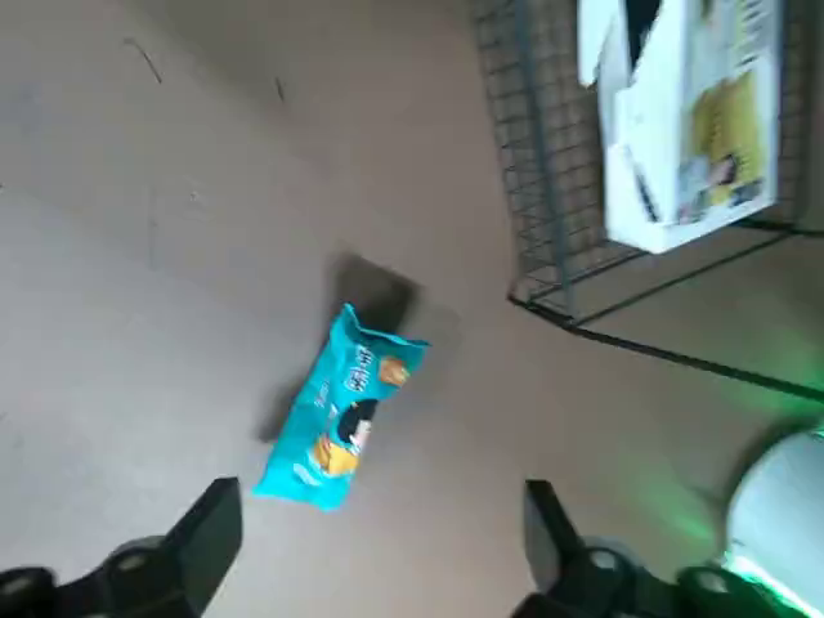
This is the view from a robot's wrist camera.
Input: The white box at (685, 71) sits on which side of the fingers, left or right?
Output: Hmm, right.
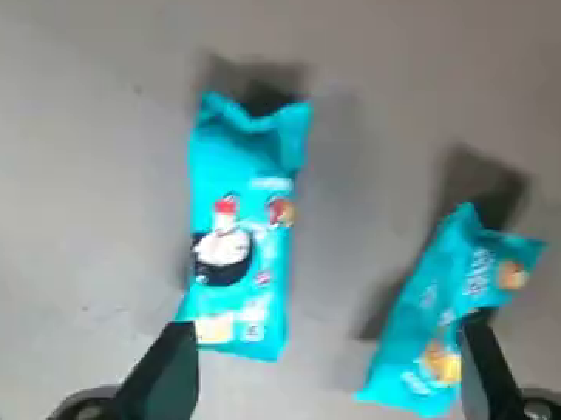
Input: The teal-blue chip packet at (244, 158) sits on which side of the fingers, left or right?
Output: Hmm, left.
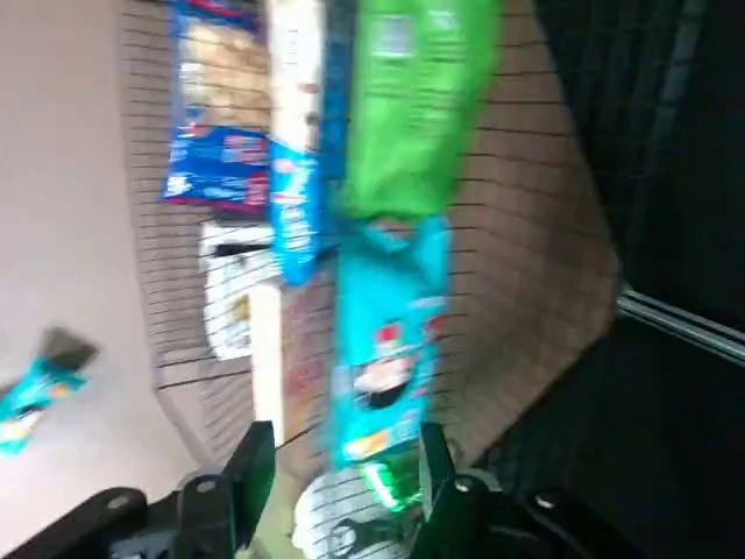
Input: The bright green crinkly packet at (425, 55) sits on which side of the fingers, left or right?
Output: Hmm, right.
